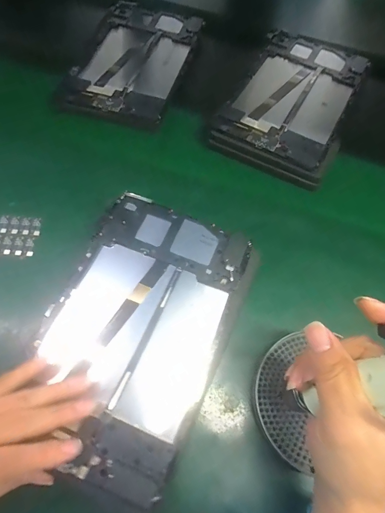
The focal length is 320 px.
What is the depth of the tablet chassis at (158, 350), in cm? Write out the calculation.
Opposite edges: (182, 215), (73, 480)
True span ≈ 25.3 cm
Apparent span = √((182 - 73)² + (480 - 215)²) = 287 px
Distance from the camera = focal length × true span / apparent span = 320 × 25.3 / 287 = 28.2 cm
